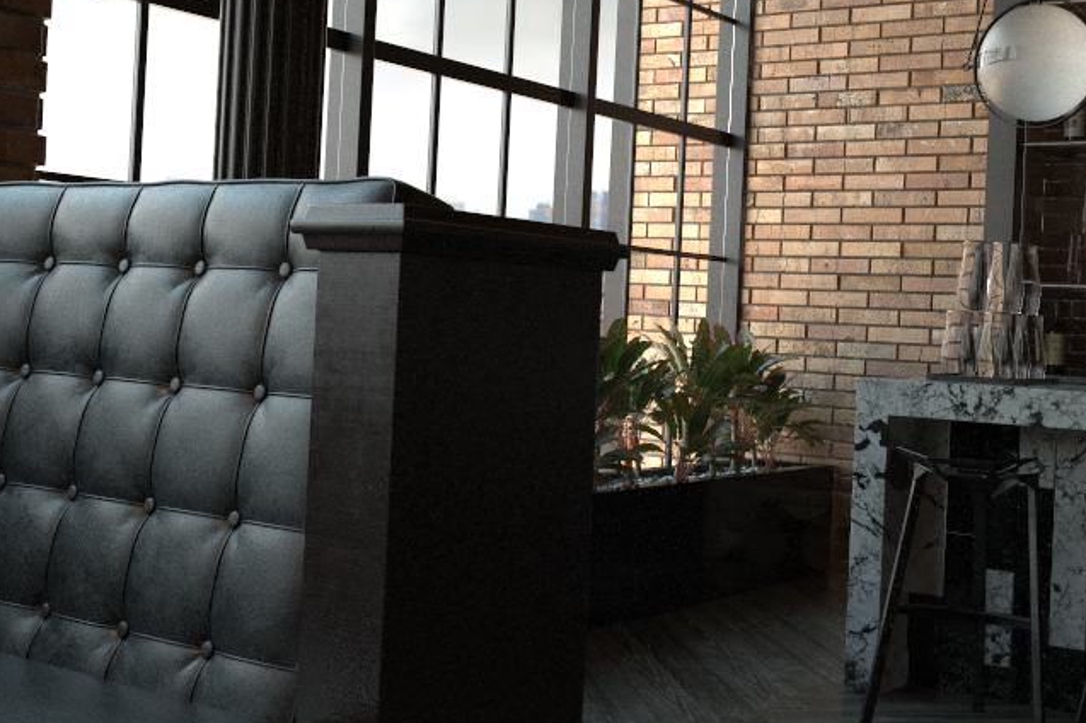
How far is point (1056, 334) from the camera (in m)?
6.16
